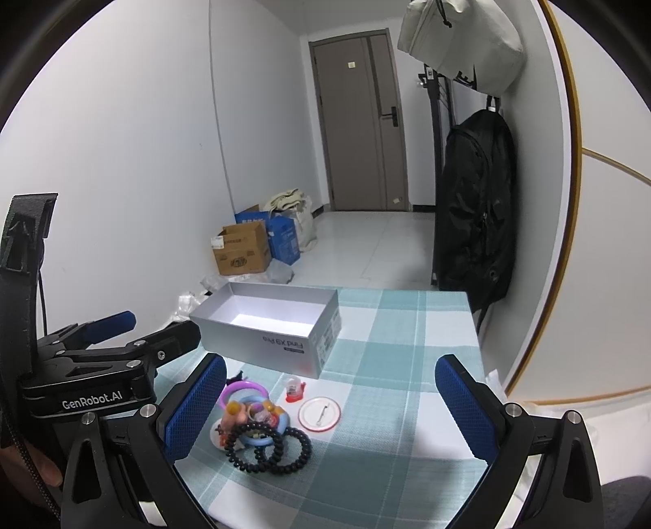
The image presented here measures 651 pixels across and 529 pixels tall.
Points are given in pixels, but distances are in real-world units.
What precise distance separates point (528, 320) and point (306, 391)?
0.394 metres

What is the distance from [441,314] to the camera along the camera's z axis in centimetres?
33.3

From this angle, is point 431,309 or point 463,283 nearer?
point 431,309

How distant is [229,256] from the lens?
117.6cm

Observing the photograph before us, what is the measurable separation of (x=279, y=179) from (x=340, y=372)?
1.830 m

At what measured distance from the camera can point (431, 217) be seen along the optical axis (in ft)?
7.180

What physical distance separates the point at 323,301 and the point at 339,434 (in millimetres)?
172

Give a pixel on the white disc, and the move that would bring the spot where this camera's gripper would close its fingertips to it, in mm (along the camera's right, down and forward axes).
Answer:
(319,413), offset (-13, 91, 92)

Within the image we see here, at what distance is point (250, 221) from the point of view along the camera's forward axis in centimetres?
136.7

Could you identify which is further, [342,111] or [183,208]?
[342,111]

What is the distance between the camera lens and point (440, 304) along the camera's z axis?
1.162 ft

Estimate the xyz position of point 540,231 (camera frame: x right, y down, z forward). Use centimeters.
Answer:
(34.7, -8.5, 30.4)

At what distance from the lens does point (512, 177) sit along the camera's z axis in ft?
1.196

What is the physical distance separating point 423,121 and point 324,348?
2415 mm

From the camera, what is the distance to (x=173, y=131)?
33.47 inches

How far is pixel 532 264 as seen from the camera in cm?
34.0

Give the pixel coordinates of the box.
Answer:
[268, 325]

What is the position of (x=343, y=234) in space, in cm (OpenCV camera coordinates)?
(9.1, -37.8, 197.2)

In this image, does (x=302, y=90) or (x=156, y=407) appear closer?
(x=156, y=407)
